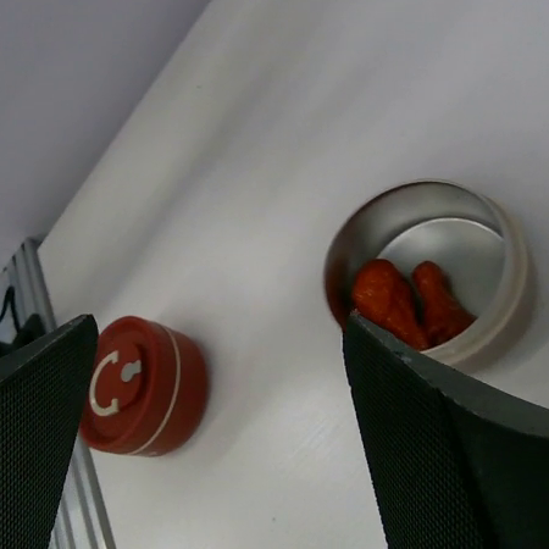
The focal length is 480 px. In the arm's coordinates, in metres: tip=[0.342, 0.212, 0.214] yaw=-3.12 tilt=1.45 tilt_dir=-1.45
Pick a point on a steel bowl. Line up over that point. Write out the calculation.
Steel bowl: at (439, 222)
Going straight down, the gripper lands at: (435, 428)
Offset right in the picture ≈ 0.037 m
Offset up in the picture ≈ 0.122 m
Picture right, in the arm's axes = (cos(yaw), sin(yaw)) = (cos(-3.12), sin(-3.12)) = (-1.000, -0.022)
Picture up, in the arm's axes = (-sin(yaw), cos(yaw)) = (0.022, -1.000)
Move = offset right × picture right + offset up × picture up = 0.037 × (-1.000, -0.022) + 0.122 × (0.022, -1.000) = (-0.034, -0.123) m
New position = tip + move = (0.342, 0.212) + (-0.034, -0.123) = (0.308, 0.089) m
Length of the move = √((-0.034)² + (-0.123)²) = 0.128 m
Lined up already (within 0.02 m)? 0.128 ≥ 0.02, so no
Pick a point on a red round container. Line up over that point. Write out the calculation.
Red round container: at (144, 409)
Going straight down, the gripper lands at: (435, 428)
Offset right in the picture ≈ -0.195 m
Offset up in the picture ≈ 0.031 m
Picture right, in the arm's axes = (cos(yaw), sin(yaw)) = (cos(-3.12), sin(-3.12)) = (-1.000, -0.022)
Picture up, in the arm's axes = (-sin(yaw), cos(yaw)) = (0.022, -1.000)
Move = offset right × picture right + offset up × picture up = -0.195 × (-1.000, -0.022) + 0.031 × (0.022, -1.000) = (0.196, -0.027) m
New position = tip + move = (0.342, 0.212) + (0.196, -0.027) = (0.538, 0.185) m
Length of the move = √(0.196² + (-0.027)²) = 0.198 m
Lined up already (within 0.02 m)? 0.198 ≥ 0.02, so no
